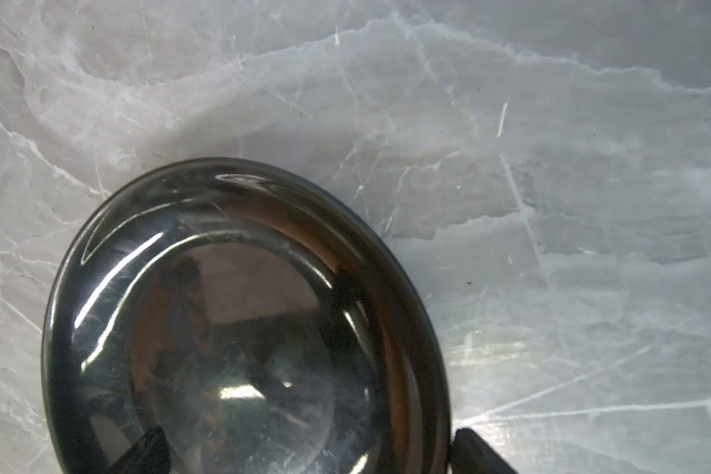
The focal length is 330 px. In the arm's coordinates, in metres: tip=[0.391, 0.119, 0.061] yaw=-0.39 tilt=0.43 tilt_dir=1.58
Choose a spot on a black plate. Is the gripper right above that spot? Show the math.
Black plate: pixel (244, 340)
Spot straight below the gripper: (327, 388)
Offset right in the image ≈ -0.034 m
Offset up in the image ≈ 0.016 m
Image right, in the arm's axes = (cos(yaw), sin(yaw)) = (cos(-0.39), sin(-0.39)) = (0.925, -0.380)
Image up, in the arm's axes = (-sin(yaw), cos(yaw)) = (0.380, 0.925)
Move = offset right × image right + offset up × image up = -0.034 × (0.925, -0.380) + 0.016 × (0.380, 0.925) = (-0.025, 0.028) m
New position = tip + move = (0.391, 0.119) + (-0.025, 0.028) = (0.366, 0.147) m
Length of the move = √((-0.025)² + 0.028²) = 0.038 m
Lined up (within 0.02 m)? 0.038 ≥ 0.02, so no
